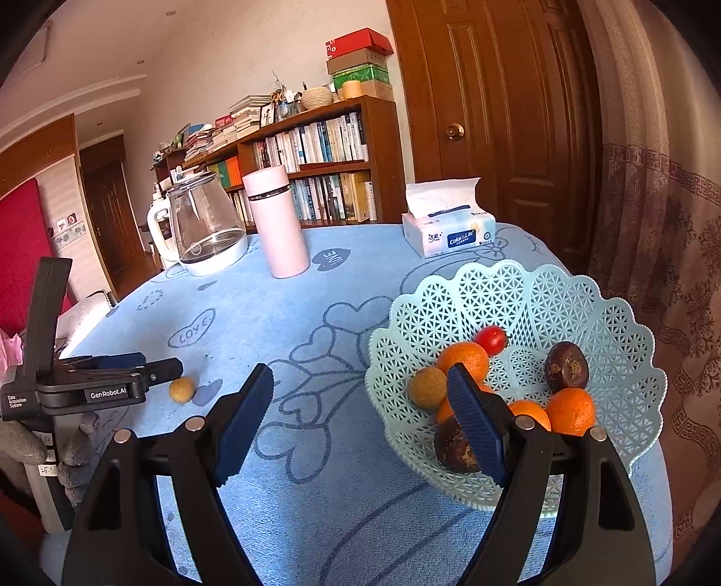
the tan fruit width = 1.1 inches.
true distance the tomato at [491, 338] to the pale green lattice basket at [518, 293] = 2.4 inches.
